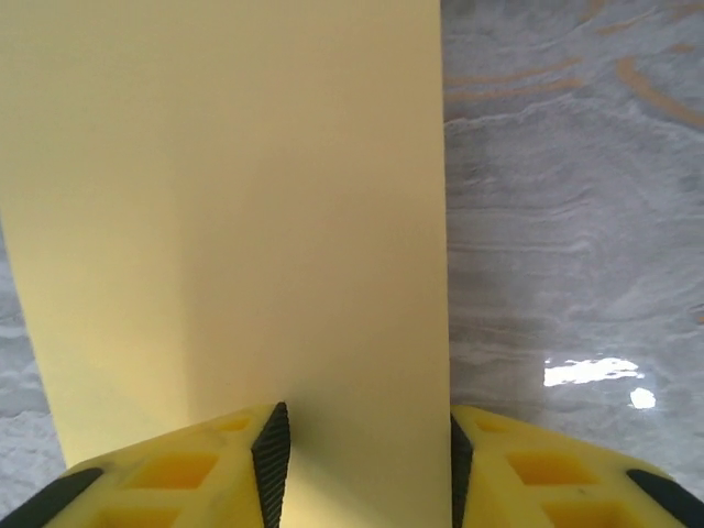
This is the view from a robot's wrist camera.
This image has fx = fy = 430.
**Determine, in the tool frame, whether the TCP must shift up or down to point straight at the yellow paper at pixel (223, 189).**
up

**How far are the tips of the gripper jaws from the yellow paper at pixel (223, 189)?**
5.7 cm

